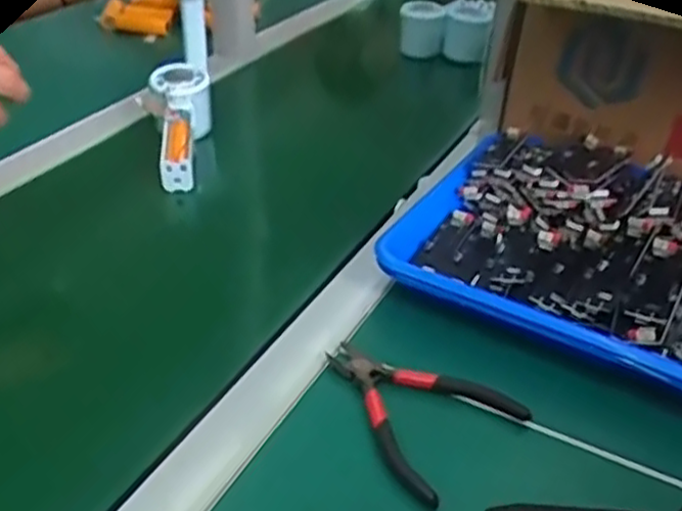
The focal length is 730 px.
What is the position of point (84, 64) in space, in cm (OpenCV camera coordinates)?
(-33.9, -25.2, 96.7)

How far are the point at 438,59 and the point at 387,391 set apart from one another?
627 millimetres

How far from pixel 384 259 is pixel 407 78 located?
23.59 inches

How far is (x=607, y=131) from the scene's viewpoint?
0.68m

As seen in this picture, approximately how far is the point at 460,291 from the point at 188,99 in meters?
0.36

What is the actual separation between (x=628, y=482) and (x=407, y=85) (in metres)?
0.76

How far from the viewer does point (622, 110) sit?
647mm

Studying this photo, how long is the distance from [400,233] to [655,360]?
0.20 metres

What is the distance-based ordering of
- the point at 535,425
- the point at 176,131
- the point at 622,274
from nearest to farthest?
the point at 535,425, the point at 622,274, the point at 176,131

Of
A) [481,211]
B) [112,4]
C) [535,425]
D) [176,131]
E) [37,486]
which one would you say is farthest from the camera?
[112,4]

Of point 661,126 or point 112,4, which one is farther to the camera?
point 112,4

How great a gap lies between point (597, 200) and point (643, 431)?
17.9cm

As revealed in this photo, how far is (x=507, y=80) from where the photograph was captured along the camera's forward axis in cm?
67.9

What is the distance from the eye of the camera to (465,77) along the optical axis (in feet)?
3.16

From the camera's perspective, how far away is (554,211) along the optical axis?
22.90 inches

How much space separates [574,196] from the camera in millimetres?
573

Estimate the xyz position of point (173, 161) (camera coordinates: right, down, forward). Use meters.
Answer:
(-0.148, -0.082, 0.645)

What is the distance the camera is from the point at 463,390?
1.484 ft

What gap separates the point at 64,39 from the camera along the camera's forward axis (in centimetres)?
98.1

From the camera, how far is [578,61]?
0.62 meters

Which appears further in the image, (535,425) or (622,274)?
(622,274)

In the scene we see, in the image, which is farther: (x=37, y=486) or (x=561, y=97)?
(x=37, y=486)

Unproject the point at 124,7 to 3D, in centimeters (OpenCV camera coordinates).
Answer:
(-30.1, -34.4, 101.8)
